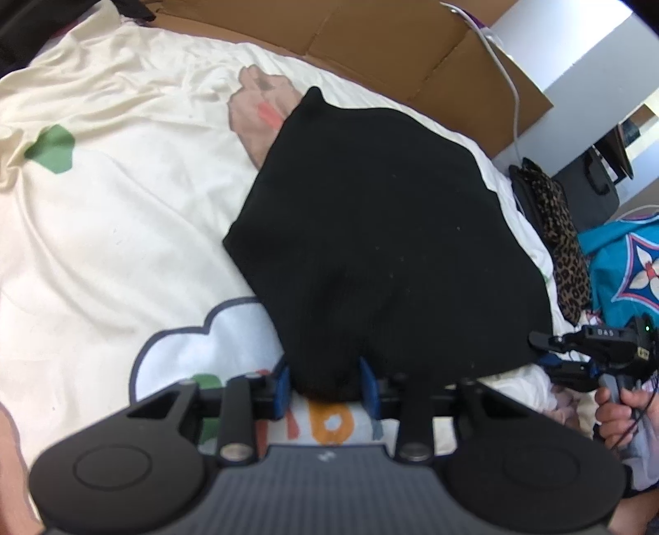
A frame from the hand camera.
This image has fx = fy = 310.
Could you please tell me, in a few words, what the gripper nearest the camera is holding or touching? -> The edge of a black cloth
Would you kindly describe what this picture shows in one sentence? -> A two-fingered gripper reaches over a cream printed sheet to the edge of a black piece of fabric, with cardboard behind it and a hand holding another gripper device at the right.
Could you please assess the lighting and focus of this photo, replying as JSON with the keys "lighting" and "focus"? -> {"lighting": "bright, with a very bright area at the upper right", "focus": "mostly clear, slightly soft"}
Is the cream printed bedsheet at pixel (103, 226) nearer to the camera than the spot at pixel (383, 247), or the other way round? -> The cream printed bedsheet is closer to the camera.
